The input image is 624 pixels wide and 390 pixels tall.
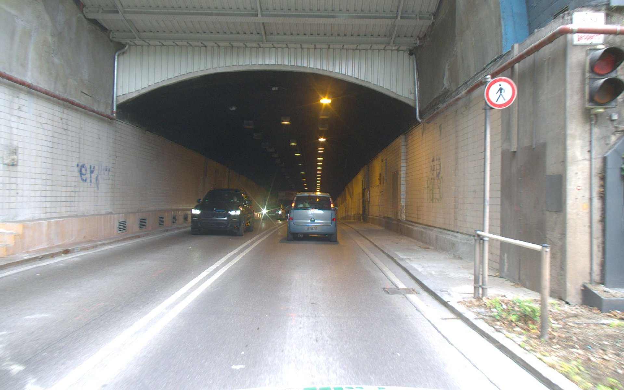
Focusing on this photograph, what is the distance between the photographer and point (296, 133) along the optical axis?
32.8m

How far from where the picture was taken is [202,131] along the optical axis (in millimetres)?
25741

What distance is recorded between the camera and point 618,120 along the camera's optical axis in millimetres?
7080

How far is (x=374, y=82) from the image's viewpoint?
1679cm

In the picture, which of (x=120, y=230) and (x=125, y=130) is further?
(x=125, y=130)

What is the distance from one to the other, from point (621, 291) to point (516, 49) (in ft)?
13.2

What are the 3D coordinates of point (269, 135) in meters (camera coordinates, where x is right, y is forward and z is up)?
(-2.98, 33.02, 3.41)

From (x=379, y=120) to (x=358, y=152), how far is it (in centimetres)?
1199

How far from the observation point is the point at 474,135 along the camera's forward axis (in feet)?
38.0

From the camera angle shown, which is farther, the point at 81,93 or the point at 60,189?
the point at 81,93

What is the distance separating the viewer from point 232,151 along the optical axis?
3531 cm

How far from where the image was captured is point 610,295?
21.9 feet

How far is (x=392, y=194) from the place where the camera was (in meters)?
23.1

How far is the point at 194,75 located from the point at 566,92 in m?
12.3

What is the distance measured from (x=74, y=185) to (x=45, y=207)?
63.0 inches

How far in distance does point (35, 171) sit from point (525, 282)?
10774mm

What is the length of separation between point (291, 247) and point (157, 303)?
7966 mm

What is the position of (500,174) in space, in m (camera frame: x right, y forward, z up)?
(3.46, 9.93, 0.32)

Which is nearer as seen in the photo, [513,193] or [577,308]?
[577,308]

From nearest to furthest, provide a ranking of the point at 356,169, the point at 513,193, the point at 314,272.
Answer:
the point at 513,193, the point at 314,272, the point at 356,169

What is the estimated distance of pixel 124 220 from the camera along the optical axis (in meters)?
16.5

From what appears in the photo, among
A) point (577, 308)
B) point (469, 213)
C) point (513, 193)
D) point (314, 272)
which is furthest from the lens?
point (469, 213)

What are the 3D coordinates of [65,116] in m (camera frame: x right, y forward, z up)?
(-6.56, 13.65, 1.86)
